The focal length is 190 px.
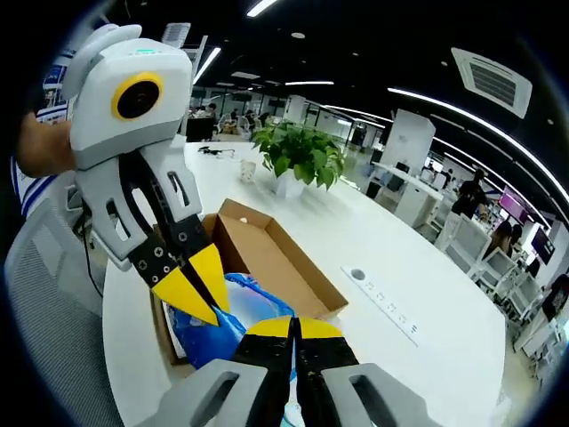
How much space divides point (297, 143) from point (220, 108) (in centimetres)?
652.2

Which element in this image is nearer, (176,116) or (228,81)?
(176,116)

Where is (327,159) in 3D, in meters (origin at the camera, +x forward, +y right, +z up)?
(0.606, 0.119, 0.236)

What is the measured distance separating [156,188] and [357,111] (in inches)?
258.45

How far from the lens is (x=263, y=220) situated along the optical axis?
49.4 centimetres

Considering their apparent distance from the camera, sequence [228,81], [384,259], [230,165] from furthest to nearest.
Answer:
[228,81]
[230,165]
[384,259]

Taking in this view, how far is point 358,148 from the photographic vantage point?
17.095ft

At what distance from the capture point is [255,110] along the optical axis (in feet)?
18.313

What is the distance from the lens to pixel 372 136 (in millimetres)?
5127

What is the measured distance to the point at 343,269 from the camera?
1.548 feet

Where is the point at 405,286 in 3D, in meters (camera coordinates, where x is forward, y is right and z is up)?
(0.462, 0.330, -0.170)

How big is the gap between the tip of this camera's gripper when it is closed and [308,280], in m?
0.265

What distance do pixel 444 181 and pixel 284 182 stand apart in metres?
5.364

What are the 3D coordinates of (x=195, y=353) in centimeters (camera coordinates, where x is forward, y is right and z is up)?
(9.2, -6.5, -8.3)

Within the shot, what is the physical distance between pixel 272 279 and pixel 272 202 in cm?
43.3

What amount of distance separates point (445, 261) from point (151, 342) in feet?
3.395

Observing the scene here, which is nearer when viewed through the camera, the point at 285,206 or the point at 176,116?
the point at 176,116

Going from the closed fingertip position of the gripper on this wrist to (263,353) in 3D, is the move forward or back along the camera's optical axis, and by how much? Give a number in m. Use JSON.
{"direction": "back", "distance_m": 0.063}

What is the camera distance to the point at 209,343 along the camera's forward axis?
0.305 ft

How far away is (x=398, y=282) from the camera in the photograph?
0.471 meters

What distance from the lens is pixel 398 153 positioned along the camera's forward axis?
174.86 inches

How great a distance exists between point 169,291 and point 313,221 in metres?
0.581

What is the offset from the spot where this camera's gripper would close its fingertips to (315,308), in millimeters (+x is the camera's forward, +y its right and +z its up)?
(188, 29, -88)

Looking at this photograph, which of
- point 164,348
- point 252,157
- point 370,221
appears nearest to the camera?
point 164,348

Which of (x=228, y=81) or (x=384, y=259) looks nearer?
(x=384, y=259)

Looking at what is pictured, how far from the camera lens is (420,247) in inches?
27.15

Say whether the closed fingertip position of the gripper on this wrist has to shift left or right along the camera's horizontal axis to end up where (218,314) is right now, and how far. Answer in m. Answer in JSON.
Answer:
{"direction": "left", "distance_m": 0.056}
